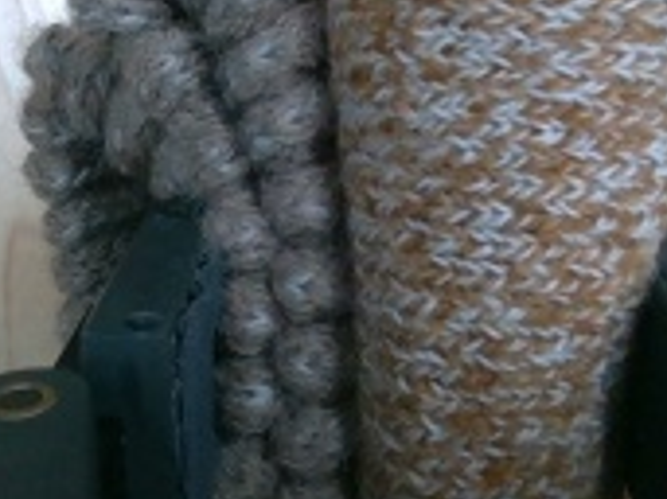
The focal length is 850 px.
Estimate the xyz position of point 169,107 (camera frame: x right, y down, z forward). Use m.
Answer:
(-0.018, -0.016, 0.095)

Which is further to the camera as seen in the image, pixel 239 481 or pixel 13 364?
pixel 13 364

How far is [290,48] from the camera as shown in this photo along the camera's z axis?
0.09 meters

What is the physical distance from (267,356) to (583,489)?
35mm

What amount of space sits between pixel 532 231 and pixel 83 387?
0.04 metres

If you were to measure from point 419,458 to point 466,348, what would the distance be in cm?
1.2

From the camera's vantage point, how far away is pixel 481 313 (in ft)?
0.26

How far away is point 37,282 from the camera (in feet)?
0.56

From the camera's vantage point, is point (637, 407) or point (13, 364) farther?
point (13, 364)

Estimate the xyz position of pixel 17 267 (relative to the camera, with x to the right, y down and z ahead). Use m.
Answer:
(-0.063, 0.003, 0.168)

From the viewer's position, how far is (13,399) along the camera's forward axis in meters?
0.07

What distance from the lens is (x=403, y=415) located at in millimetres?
84

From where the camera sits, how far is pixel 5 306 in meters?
0.17

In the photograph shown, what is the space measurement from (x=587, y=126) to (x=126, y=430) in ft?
0.16

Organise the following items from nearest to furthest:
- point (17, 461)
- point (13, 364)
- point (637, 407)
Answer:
point (17, 461) < point (637, 407) < point (13, 364)

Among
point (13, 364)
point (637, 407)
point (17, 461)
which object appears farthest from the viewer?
point (13, 364)

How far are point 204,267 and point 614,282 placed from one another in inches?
1.58

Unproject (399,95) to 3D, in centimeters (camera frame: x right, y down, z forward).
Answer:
(0.6, -1.5, 7.9)

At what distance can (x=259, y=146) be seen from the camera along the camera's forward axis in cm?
9.1

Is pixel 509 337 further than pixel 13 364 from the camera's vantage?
No

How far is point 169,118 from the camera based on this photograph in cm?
9.5

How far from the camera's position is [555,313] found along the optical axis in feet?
0.26
